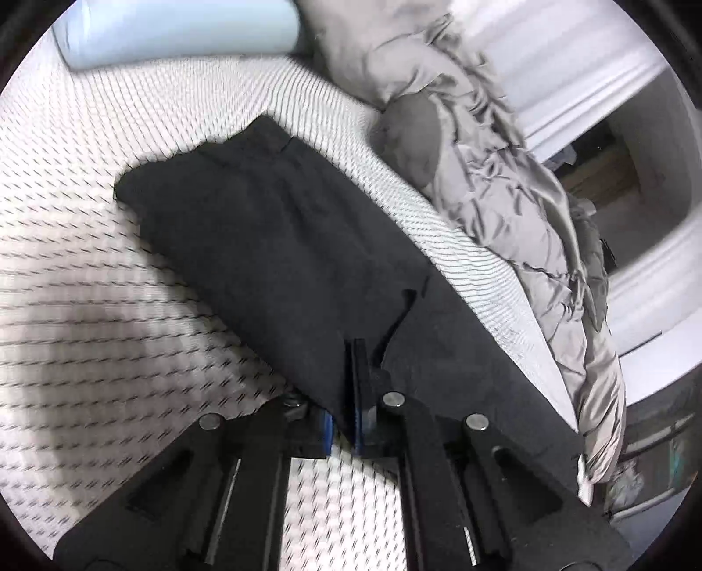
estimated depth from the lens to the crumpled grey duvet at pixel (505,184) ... 53.2 centimeters.
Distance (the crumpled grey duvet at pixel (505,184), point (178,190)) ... 64.7 centimeters.
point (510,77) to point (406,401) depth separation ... 121.2 centimeters.
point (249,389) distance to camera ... 12.1 centimeters.
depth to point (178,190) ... 12.3 centimeters.
